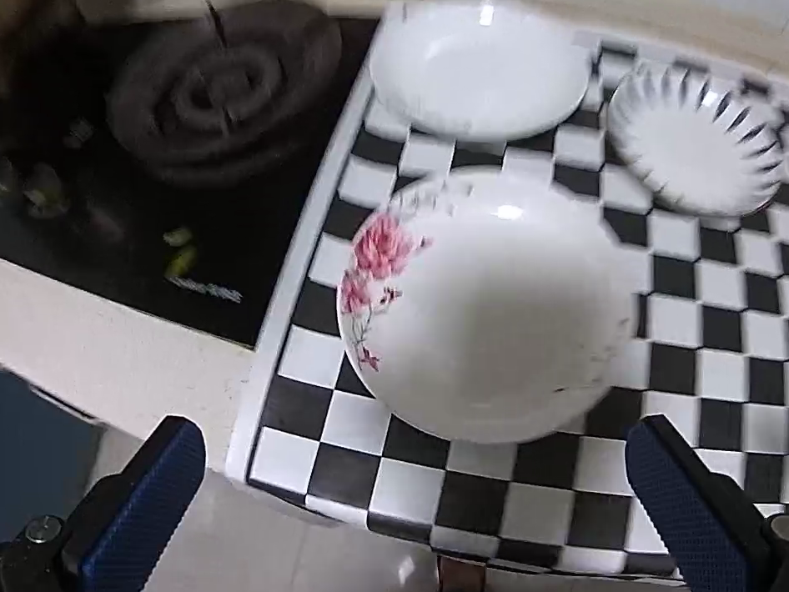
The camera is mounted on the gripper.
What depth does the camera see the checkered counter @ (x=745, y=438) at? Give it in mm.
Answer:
281 millimeters
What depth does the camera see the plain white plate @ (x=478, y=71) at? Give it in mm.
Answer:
448 millimeters
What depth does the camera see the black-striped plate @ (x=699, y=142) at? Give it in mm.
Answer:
396 millimeters
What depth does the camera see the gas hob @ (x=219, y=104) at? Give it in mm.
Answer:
421 millimeters
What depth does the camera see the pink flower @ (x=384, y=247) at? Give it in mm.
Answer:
351 millimeters
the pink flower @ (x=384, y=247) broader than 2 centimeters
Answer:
yes
